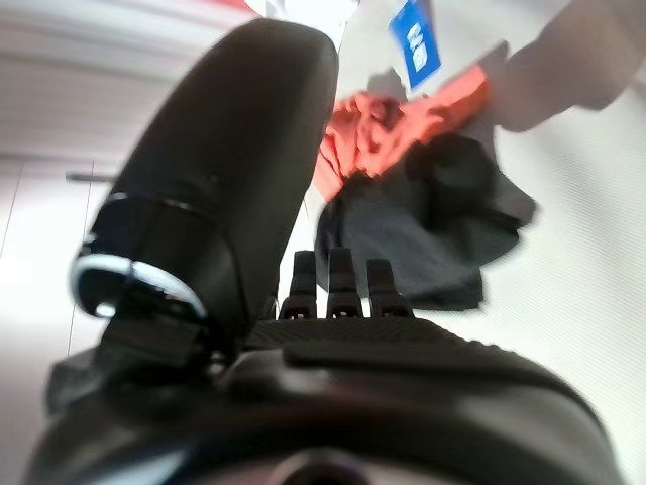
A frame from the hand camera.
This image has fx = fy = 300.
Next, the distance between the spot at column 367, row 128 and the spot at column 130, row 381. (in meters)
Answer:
roughly 0.354 m
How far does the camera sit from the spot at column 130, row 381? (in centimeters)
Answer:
Somewhere near 5.4 cm.
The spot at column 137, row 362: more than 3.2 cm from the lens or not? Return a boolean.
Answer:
True
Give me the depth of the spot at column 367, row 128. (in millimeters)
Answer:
353 mm from the camera.
